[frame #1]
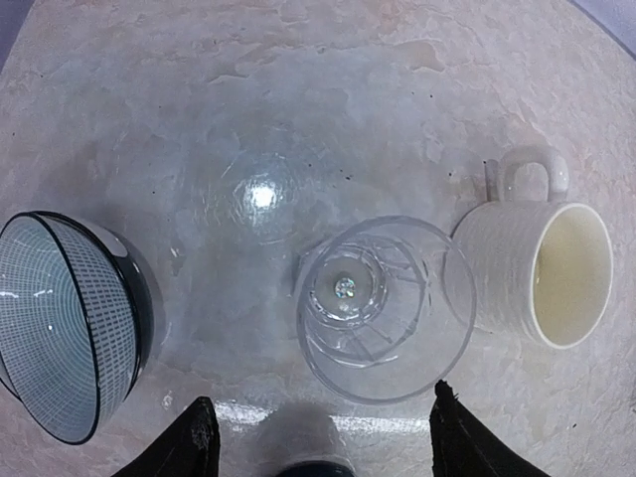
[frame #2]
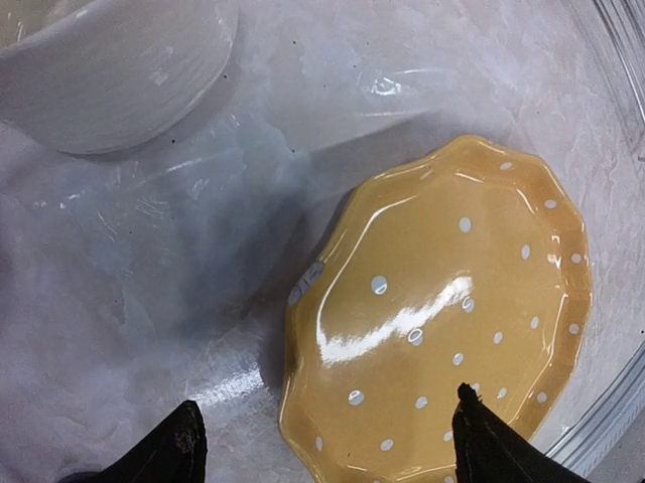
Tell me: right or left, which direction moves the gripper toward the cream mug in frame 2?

left

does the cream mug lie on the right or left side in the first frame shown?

right

